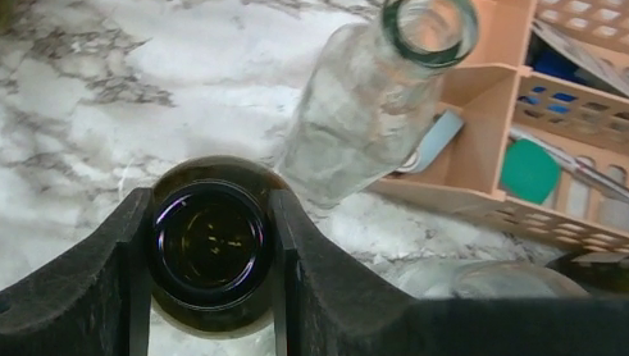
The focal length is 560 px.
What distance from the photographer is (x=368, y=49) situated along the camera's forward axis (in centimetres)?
20.2

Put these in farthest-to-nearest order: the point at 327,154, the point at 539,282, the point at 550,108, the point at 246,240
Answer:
the point at 550,108, the point at 539,282, the point at 327,154, the point at 246,240

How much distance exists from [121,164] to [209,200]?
0.297 m

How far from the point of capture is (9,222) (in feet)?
1.260

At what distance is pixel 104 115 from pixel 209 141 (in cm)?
8.3

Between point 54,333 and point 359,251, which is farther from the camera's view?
point 359,251

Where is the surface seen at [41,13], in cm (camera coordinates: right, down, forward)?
(-21.6, -13.0, 40.8)

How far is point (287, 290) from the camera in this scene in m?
0.100

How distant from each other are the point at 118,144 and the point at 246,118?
99 millimetres

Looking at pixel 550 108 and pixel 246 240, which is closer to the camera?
pixel 246 240

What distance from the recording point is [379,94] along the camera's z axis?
0.692ft

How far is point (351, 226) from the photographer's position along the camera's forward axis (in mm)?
418

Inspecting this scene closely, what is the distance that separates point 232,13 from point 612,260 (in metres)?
0.308

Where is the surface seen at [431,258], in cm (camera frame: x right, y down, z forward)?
(8.2, 5.7, 42.3)

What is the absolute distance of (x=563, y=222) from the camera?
360mm

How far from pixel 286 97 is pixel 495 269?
0.197 m

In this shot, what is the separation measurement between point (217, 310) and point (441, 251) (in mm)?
315

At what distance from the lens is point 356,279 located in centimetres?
8.9

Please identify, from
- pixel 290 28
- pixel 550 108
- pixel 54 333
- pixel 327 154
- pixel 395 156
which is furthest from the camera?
pixel 290 28

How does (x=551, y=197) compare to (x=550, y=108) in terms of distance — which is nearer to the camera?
(x=550, y=108)

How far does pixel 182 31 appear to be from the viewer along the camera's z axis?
42.1 cm

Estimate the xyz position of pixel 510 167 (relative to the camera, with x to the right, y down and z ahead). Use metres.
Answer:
(0.136, -0.009, 0.413)

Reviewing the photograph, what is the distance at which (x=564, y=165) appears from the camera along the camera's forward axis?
0.434 metres
